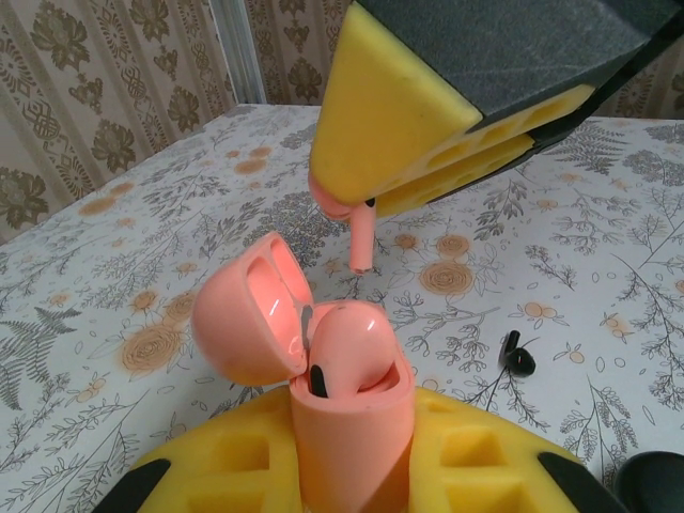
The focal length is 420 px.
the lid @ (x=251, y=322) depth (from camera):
58 mm.
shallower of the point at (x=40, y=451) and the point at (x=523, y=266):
The point at (x=40, y=451).
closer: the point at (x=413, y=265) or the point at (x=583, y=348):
The point at (x=583, y=348).
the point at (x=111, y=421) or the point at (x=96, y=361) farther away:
The point at (x=96, y=361).
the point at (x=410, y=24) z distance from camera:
79 mm.
